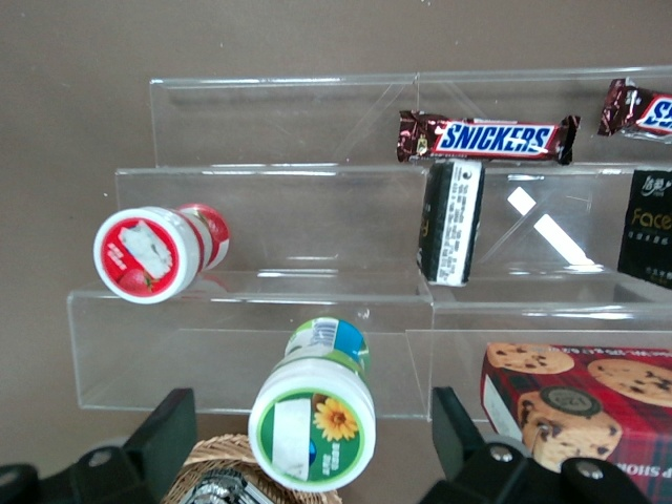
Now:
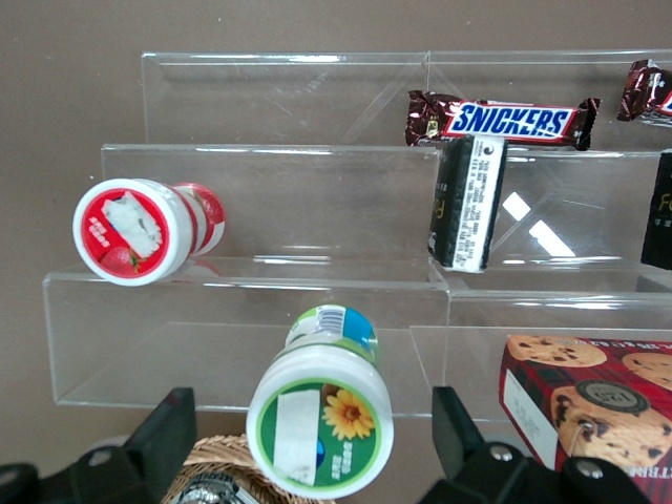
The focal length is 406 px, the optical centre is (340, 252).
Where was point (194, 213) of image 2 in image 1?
[201, 235]
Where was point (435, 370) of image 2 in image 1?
[423, 375]
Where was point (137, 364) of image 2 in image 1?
[152, 372]
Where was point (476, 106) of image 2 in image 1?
[462, 125]
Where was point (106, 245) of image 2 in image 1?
[123, 268]
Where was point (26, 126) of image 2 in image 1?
[45, 148]
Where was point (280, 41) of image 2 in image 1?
[279, 64]
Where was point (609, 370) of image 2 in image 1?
[573, 376]
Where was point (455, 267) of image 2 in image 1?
[438, 281]
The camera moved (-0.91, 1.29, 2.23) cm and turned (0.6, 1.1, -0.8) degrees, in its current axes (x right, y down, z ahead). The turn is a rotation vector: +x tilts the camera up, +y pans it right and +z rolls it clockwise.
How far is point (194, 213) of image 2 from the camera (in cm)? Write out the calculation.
Match in image 1: (201, 235)
Lens distortion: small
With the camera's turn undone = (201, 235) rotated by (-0.6, -1.1, 0.8) degrees = (193, 237)
Shift in y = 237 - 213 = 24 px
Pixels from centre = 237 - 252 = -15 px
Depth = (focal length * move down - pixels from centre * move ahead) / shift = (406 * 1.29 - (-15) * 2.23) / 24 = (523.74 - (-33.45)) / 24 = 557.19 / 24 = 23.2 cm
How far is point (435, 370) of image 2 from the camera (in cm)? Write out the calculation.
Match in image 1: (423, 375)
Lens distortion: small
With the camera's turn undone = (423, 375) rotated by (-0.6, -1.1, 0.8) degrees = (413, 380)
Shift in x = 413 - 435 = -22 px
Pixels from centre = 413 - 340 = 73 px
Depth = (focal length * move right - pixels from centre * move ahead) / shift = (406 * (-0.91) - 73 * 2.23) / (-22) = (-369.46 - 162.79) / (-22) = -532.25 / (-22) = 24.2 cm
